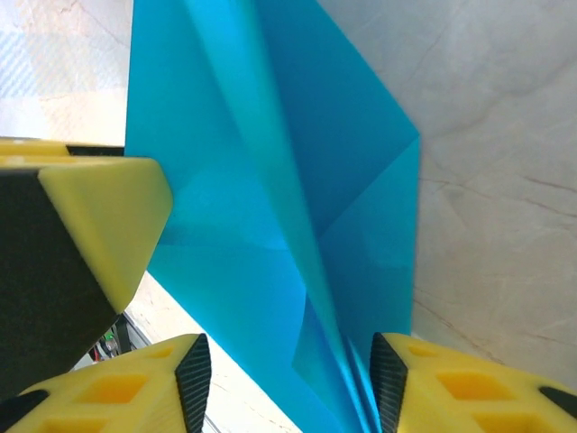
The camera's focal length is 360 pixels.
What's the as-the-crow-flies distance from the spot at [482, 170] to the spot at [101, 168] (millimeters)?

About 83 mm.

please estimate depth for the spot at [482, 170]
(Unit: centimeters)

7.4 cm or so.

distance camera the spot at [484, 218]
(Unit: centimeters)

About 7.7 cm from the camera.

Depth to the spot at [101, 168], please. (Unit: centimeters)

Somewhere near 7.9 cm.

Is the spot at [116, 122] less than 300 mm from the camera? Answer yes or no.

yes

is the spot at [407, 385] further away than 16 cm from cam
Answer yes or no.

no

